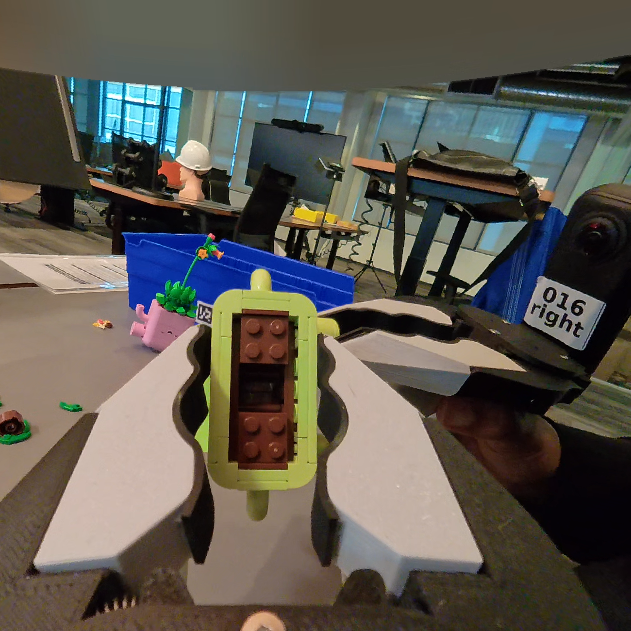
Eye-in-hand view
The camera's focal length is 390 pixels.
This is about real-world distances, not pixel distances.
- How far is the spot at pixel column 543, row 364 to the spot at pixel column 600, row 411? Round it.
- 343 cm
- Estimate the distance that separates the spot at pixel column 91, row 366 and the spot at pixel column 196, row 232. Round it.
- 246 cm
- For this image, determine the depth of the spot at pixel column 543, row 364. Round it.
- 20 cm
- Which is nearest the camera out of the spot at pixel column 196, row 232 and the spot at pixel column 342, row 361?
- The spot at pixel column 342, row 361
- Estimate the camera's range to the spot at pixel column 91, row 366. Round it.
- 36 cm
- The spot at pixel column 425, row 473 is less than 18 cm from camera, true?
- Yep
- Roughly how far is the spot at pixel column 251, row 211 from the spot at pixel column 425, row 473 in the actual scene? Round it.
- 236 cm
